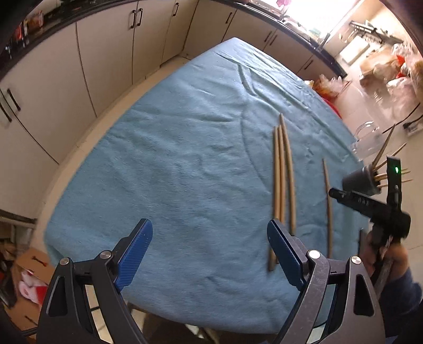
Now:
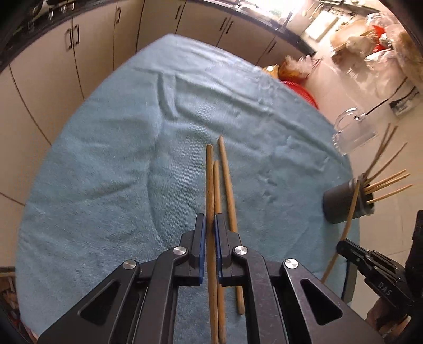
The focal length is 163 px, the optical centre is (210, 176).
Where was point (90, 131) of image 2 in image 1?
[197, 82]
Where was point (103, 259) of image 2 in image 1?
[205, 160]
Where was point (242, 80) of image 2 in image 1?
[290, 84]
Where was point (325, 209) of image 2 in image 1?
[344, 187]
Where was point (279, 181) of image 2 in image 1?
[314, 153]
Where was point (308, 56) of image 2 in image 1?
[339, 77]
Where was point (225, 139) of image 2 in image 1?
[283, 116]
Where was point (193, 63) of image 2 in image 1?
[257, 64]
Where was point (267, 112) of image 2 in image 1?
[307, 110]
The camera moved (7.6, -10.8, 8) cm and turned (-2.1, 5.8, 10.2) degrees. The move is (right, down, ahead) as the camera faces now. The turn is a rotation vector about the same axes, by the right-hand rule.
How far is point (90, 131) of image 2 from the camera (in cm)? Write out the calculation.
In image 1: (197, 82)
Lens distortion: too large to triangulate
Depth ~ 16.1 cm
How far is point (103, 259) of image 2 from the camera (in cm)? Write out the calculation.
In image 1: (205, 160)
Lens distortion: too large to triangulate
Depth ~ 12.2 cm
